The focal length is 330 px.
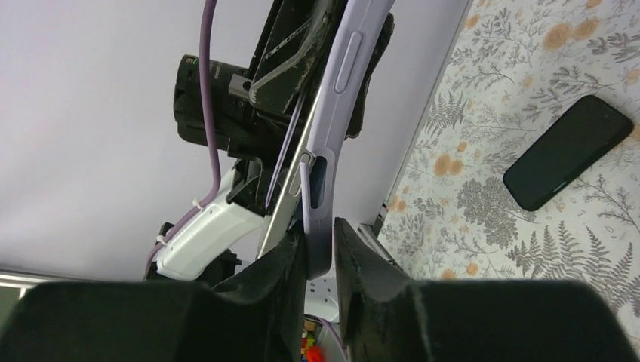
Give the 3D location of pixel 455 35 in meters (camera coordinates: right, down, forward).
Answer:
(0.297, -0.335, 0.728)

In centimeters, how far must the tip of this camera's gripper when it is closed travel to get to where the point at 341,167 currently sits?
68.2

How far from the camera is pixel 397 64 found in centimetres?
77.6

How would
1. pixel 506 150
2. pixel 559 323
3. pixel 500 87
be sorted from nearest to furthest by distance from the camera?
1. pixel 559 323
2. pixel 506 150
3. pixel 500 87

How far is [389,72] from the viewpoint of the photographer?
30.57 inches

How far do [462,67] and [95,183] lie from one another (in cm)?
81.0

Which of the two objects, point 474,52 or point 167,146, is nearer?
point 474,52

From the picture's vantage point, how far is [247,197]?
319mm

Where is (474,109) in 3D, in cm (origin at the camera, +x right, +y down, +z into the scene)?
(27.3, -13.6, 58.6)

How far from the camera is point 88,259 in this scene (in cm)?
75.4

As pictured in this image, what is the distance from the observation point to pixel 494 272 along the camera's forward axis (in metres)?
0.465

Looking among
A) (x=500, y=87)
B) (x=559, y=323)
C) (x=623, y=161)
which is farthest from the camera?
(x=500, y=87)

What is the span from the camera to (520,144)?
478 mm

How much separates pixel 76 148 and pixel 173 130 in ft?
0.646

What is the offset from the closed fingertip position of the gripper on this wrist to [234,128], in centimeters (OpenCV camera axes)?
(-7.3, -6.5, 12.1)

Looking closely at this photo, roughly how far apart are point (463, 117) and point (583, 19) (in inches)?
8.56

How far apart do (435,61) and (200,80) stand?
70.4 cm

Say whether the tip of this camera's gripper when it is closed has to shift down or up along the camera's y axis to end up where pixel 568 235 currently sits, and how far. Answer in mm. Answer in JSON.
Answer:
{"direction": "down", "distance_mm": 42}

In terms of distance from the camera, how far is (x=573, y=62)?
0.431 m

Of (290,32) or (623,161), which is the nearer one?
(290,32)

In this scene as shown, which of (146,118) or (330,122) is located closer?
(330,122)

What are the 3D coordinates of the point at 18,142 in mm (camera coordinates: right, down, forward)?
(-611, -86, 647)

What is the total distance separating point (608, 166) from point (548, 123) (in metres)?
0.104

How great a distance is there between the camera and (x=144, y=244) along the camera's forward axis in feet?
2.541

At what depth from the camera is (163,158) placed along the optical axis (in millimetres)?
721

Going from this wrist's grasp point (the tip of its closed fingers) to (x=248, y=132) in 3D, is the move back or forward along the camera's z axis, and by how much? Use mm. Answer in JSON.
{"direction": "forward", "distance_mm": 128}

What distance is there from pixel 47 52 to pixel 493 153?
2.711 feet
